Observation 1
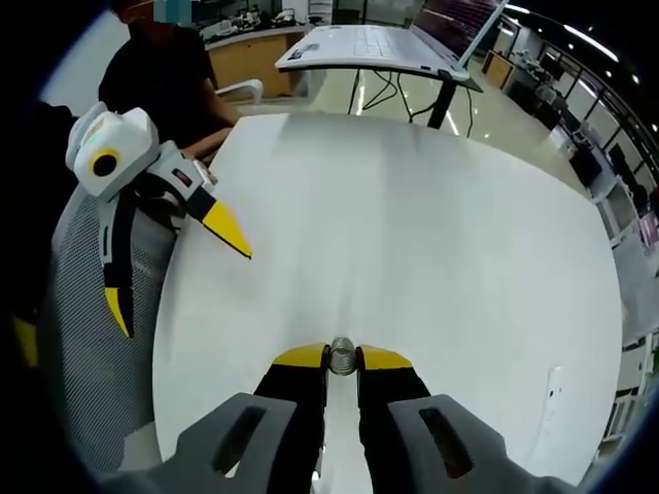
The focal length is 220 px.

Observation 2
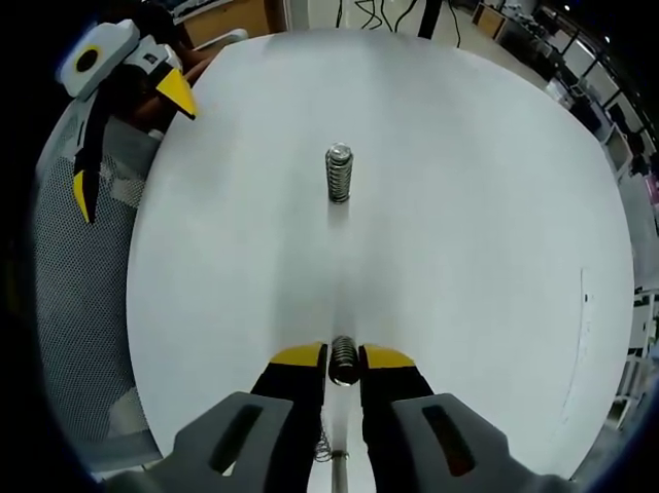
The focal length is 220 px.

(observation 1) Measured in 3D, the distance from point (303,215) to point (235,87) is 78.9 cm.
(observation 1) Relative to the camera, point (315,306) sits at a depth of 21.6 cm.
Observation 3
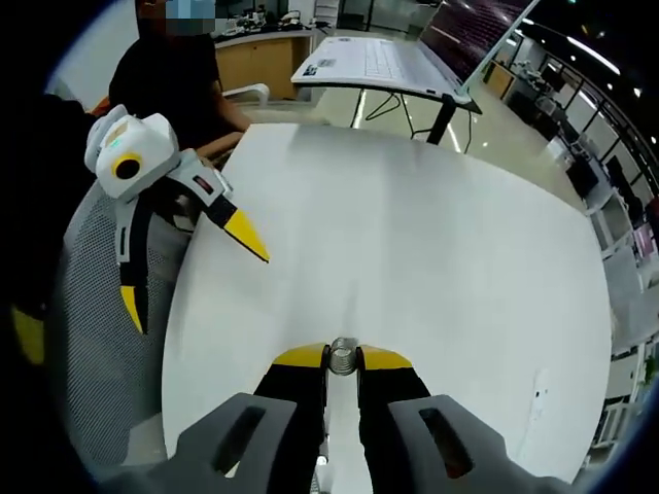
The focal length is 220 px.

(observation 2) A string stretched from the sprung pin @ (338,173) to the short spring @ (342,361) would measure 10.6 cm.
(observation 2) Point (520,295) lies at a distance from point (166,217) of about 34.8 cm.
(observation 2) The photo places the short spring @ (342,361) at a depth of 10.3 cm.
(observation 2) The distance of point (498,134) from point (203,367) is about 39.6 cm.
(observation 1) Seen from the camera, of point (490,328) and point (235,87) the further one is point (235,87).
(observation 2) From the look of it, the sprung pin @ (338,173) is 12.4 cm from the camera.
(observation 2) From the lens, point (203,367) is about 13.6 cm away.
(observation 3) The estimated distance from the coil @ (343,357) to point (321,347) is 1.5 cm.
